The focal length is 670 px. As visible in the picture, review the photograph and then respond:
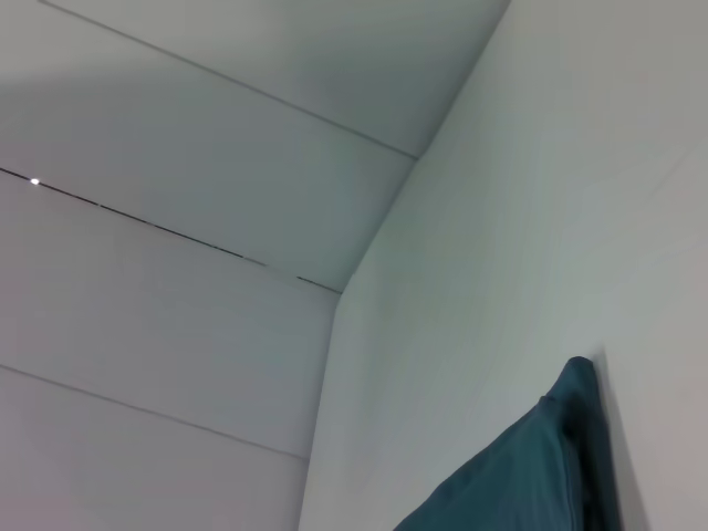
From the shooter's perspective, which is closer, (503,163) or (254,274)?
(503,163)

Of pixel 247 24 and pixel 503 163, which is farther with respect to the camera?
pixel 247 24

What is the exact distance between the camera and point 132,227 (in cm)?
131.6

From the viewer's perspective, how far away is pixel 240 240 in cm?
133.2

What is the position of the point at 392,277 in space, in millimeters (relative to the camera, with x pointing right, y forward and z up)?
(48, 1025, -14)

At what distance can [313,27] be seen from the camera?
101.2 cm

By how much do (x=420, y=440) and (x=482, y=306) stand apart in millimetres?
148

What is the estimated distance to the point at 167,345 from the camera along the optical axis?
3.841 ft

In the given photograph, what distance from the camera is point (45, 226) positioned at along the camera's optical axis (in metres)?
1.25

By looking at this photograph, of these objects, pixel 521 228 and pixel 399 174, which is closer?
pixel 521 228

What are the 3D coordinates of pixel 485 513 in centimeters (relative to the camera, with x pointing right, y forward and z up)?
(8.7, 47.4, -17.2)

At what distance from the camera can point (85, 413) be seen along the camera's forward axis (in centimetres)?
104.3

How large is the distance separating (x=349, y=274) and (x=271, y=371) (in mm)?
263

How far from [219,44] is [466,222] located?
1.746ft

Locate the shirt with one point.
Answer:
(542, 464)

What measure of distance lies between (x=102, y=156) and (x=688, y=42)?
1.04 meters

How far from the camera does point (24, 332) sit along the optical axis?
109.9cm

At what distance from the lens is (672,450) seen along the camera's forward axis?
33.2cm
